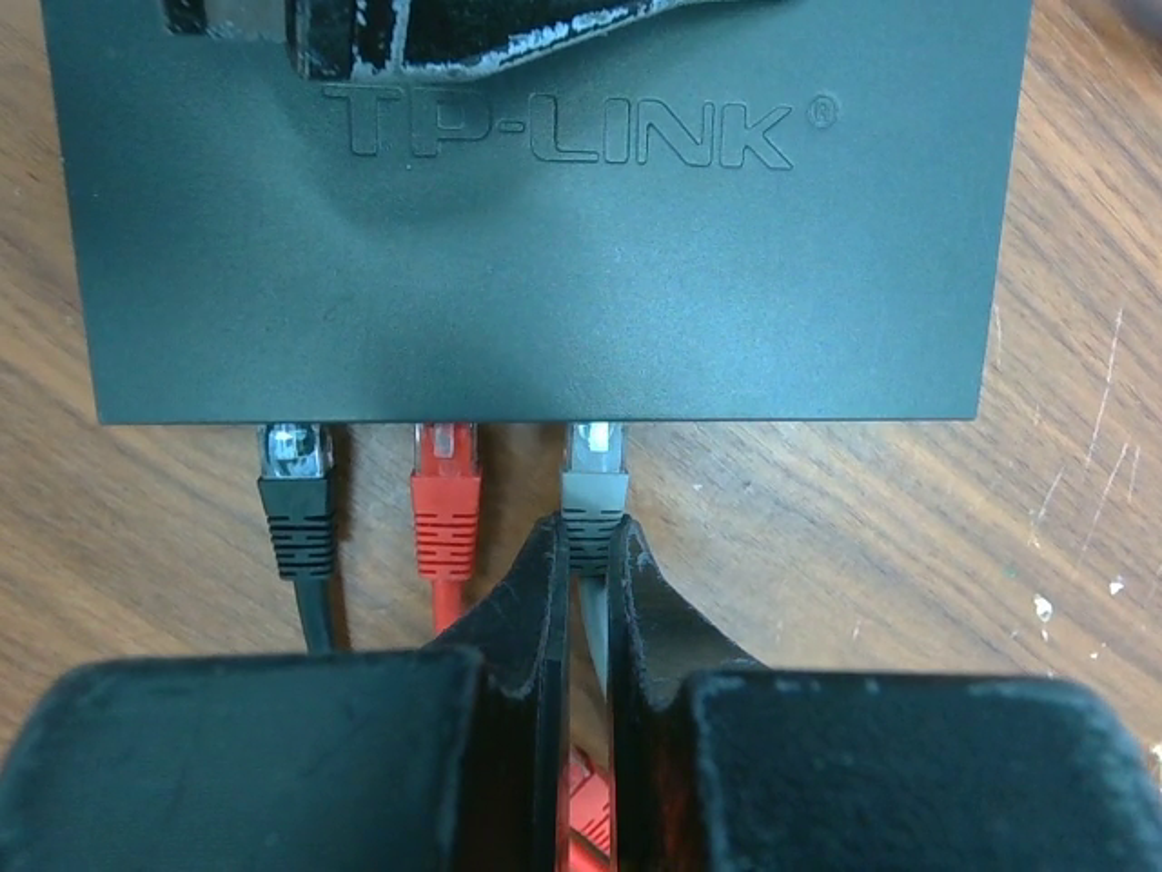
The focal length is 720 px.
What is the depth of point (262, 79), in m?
0.106
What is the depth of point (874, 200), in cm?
12.0
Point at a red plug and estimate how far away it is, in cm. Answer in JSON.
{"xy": [445, 480], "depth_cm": 13.9}
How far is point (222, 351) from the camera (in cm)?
11.5
